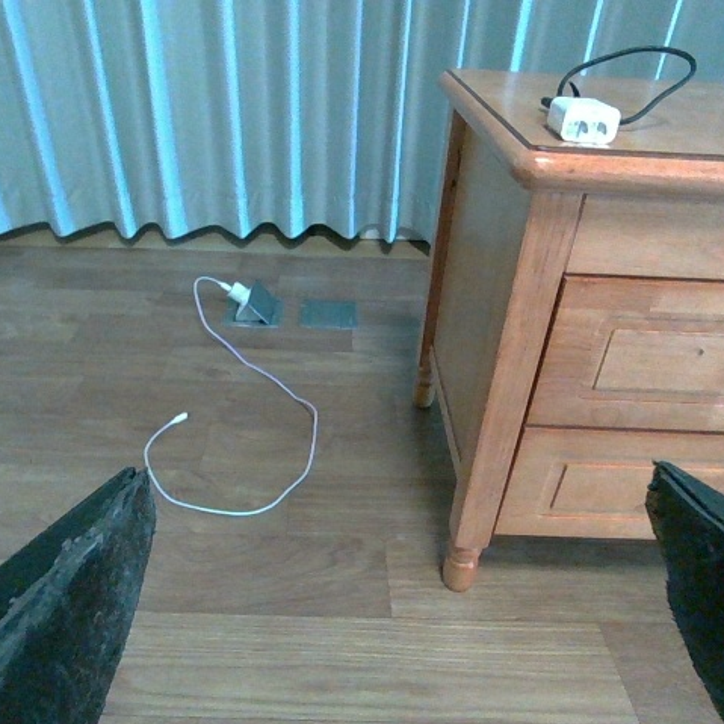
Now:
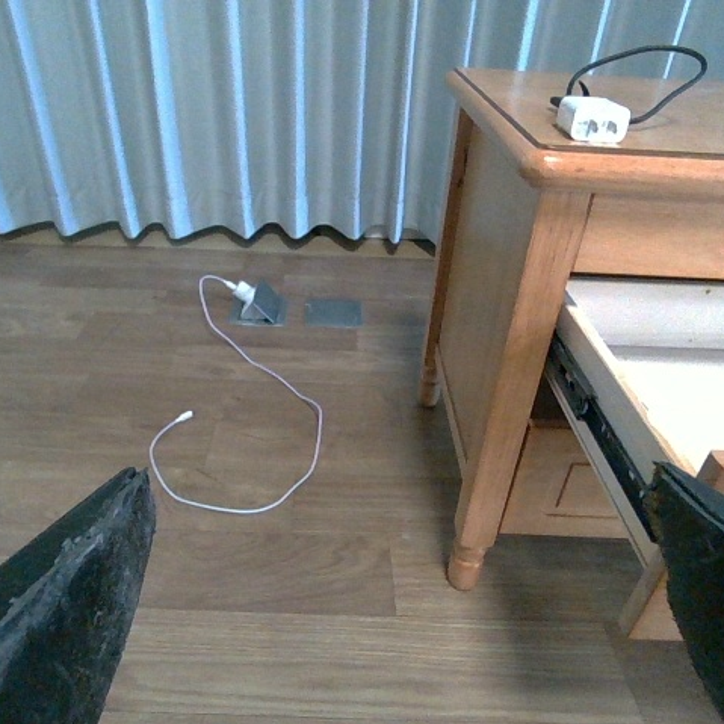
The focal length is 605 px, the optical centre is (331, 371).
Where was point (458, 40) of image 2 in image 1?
[453, 40]
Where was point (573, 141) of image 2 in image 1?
[564, 142]
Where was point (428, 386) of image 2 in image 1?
[423, 387]
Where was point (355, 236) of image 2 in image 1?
[351, 235]
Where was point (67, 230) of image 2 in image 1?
[62, 231]
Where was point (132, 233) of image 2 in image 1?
[128, 233]
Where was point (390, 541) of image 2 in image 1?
[385, 543]
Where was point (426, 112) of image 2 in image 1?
[421, 113]
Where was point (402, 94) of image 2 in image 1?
[397, 95]
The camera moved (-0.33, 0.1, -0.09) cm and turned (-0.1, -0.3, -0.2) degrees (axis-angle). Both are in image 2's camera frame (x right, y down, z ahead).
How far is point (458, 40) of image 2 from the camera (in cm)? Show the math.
Match in image 1: (453, 40)
Lens distortion: small
Corrected for the turn = (453, 40) rotated by (0.1, 0.3, 0.2) degrees = (458, 39)
Disparity in y = 39 - 40 = -1 px, too small to triangulate
Estimated depth: about 133.4 cm
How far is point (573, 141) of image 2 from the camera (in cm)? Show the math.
Match in image 1: (564, 142)
Lens distortion: small
Corrected for the turn = (564, 142) rotated by (0.1, 0.3, 0.2) degrees = (569, 141)
Disparity in x = 569 - 573 = -4 px, too small to triangulate
Estimated depth: about 42.4 cm
